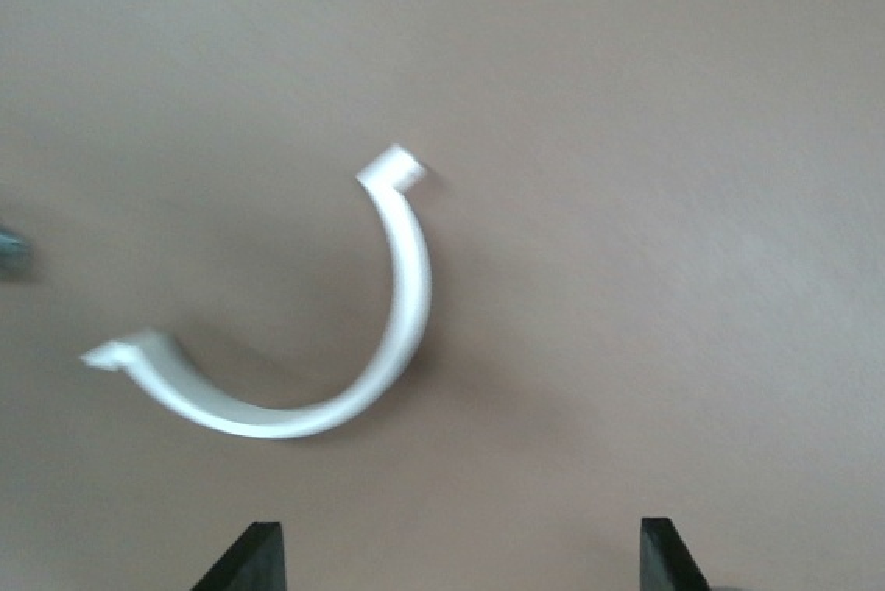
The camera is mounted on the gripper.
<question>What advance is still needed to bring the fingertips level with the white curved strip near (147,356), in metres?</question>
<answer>0.147 metres forward.</answer>
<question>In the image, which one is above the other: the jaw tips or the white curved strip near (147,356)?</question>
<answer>In the image, the white curved strip near (147,356) is above the jaw tips.</answer>
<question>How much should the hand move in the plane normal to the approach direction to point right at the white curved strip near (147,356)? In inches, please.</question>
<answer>Shift 6.8 inches to the left and 0.9 inches up.</answer>
